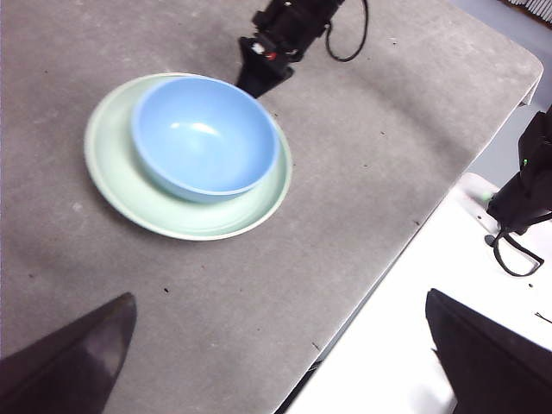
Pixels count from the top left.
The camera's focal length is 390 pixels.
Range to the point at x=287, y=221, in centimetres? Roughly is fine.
around 47 cm
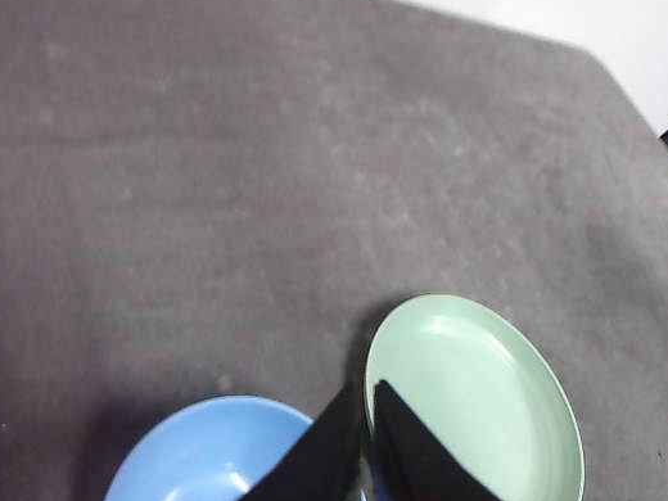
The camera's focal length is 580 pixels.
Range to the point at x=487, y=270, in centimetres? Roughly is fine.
around 58 cm
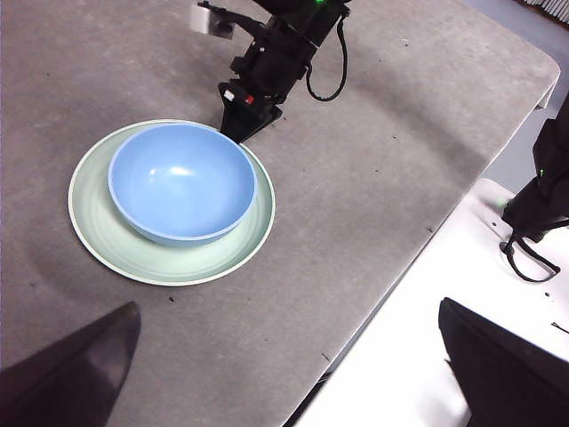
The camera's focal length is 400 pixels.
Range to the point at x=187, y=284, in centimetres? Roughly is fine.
around 38 cm
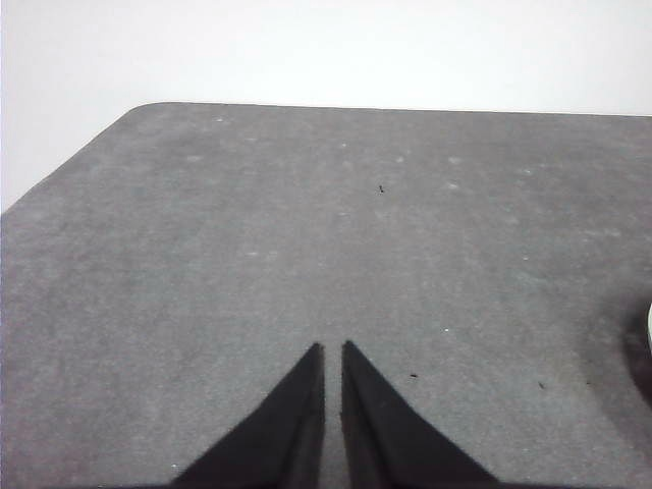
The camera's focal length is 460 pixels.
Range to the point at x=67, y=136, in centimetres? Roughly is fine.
around 74 cm
